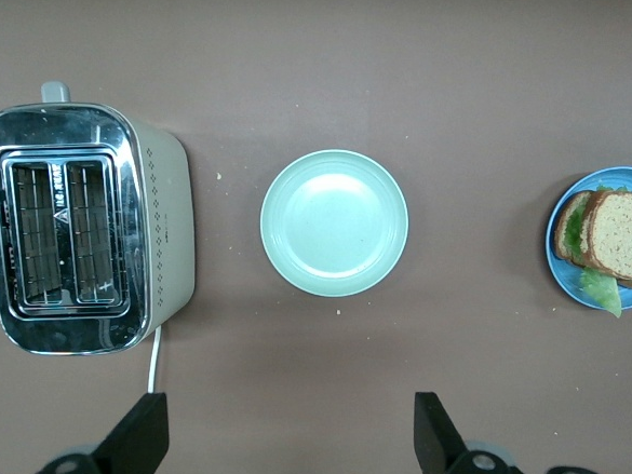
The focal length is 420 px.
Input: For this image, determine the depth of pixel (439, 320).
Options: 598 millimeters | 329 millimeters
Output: 598 millimeters
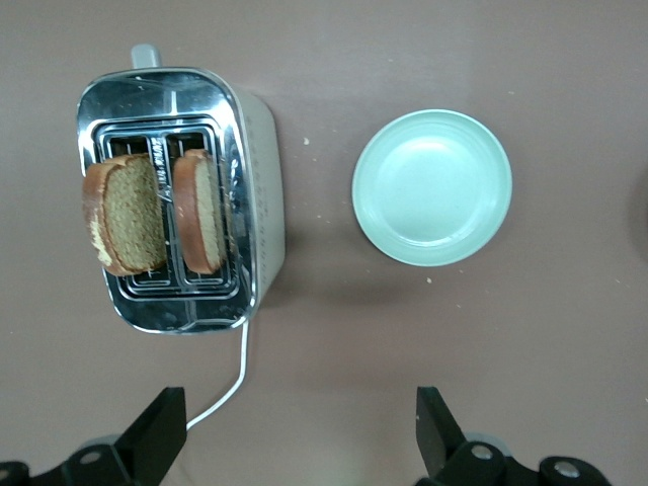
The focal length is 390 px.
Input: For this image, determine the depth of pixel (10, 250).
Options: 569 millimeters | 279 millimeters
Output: 569 millimeters
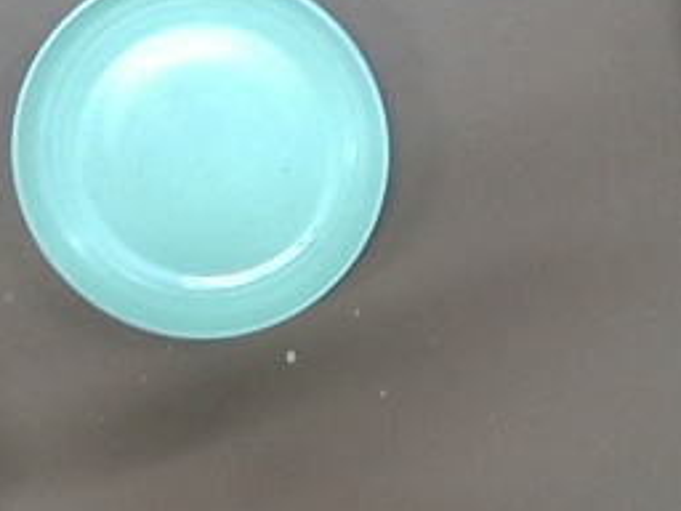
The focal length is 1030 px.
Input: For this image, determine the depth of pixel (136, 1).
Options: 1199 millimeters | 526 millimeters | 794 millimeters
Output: 526 millimeters
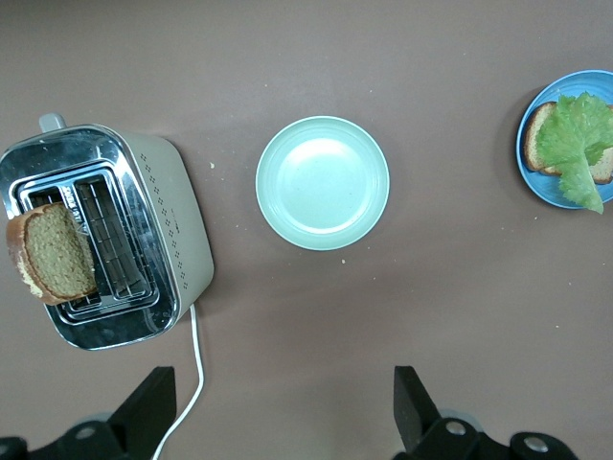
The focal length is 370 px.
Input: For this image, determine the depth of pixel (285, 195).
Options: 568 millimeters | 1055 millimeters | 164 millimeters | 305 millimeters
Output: 568 millimeters
